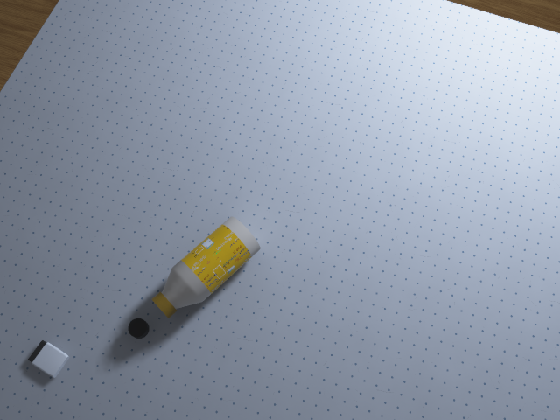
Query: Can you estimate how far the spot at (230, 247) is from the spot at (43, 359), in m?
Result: 0.25 meters
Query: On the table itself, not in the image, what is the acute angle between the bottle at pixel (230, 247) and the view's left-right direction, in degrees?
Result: 44°
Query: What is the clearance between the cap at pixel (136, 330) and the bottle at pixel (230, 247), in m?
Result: 0.02 meters
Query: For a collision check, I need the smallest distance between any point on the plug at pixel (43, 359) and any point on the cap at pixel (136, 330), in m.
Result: 0.07 meters
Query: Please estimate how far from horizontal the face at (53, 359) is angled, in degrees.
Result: 0°
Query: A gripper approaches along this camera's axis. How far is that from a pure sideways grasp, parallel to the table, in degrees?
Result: 69°
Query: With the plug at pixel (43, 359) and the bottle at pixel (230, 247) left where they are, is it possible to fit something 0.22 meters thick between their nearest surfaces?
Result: no
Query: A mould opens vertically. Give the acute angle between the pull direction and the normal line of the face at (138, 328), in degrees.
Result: 0°
